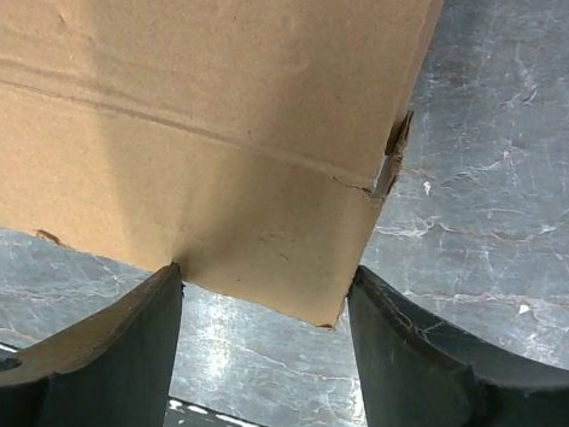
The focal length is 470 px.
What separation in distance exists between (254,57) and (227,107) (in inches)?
0.57

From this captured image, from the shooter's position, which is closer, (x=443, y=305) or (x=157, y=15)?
(x=157, y=15)

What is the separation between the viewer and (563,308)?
8.68 inches

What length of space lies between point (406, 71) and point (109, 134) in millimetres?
78

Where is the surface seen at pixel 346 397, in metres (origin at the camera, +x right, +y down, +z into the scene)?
(0.038, 0.113, 0.287)

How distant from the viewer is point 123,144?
0.416ft

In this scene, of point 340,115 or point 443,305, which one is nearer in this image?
point 340,115

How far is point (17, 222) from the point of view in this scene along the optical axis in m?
0.151

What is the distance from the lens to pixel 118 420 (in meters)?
0.085

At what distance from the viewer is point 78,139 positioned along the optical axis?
129 mm

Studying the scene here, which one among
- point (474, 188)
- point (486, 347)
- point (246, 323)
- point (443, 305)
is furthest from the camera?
point (246, 323)

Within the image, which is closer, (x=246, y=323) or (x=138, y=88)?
(x=138, y=88)

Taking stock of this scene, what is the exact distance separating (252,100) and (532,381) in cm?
8.2

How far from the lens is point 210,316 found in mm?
280

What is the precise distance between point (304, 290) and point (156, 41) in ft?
0.262

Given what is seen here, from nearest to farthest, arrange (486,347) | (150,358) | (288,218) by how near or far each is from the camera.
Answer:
1. (486,347)
2. (150,358)
3. (288,218)

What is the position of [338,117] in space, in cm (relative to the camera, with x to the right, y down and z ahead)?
(1.3, -2.3, 11.2)

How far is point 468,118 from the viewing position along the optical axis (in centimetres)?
18.9

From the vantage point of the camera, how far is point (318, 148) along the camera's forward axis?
0.384 feet

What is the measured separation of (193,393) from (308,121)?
0.872ft

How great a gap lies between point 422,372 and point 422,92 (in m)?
0.136

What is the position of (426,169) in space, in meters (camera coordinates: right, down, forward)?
(0.060, -0.019, 0.203)

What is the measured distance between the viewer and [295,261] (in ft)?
0.449
